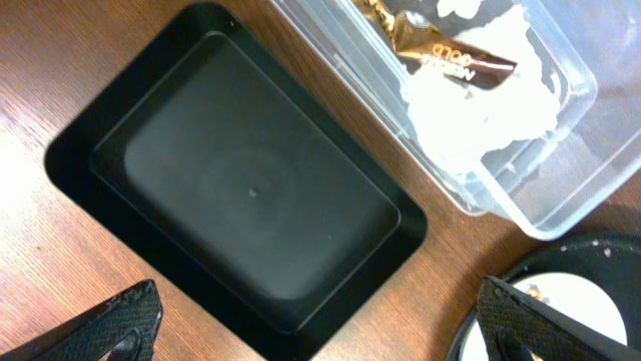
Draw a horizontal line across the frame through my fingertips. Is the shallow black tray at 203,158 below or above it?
Above.

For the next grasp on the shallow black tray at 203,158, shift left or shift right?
Left.

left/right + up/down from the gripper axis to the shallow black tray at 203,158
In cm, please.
Left 10.5cm; down 3.8cm.

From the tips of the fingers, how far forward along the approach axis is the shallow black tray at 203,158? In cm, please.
20.0cm.

